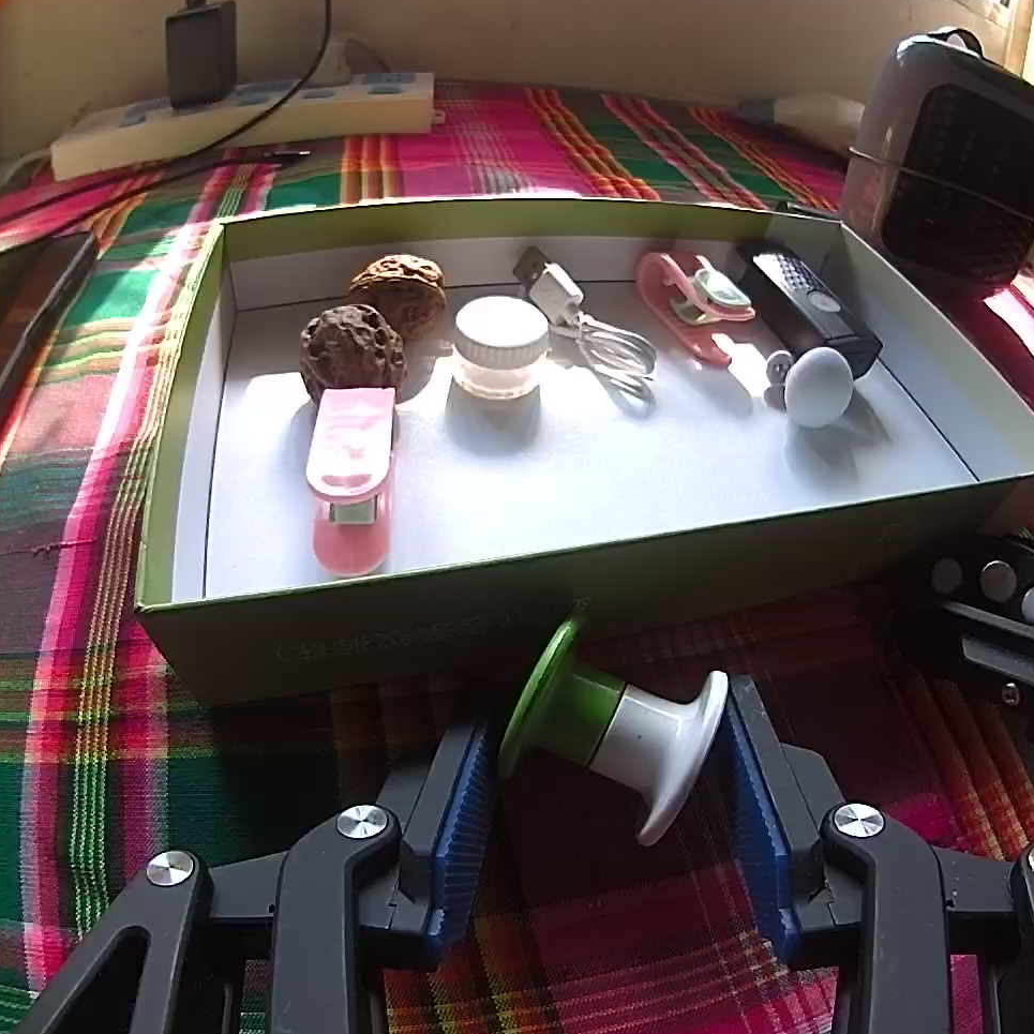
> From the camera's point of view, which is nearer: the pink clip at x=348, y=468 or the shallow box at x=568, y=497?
pink clip
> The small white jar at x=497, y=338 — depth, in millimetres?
175
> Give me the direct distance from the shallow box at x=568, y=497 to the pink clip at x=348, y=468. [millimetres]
60
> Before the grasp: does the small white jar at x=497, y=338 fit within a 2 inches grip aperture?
yes
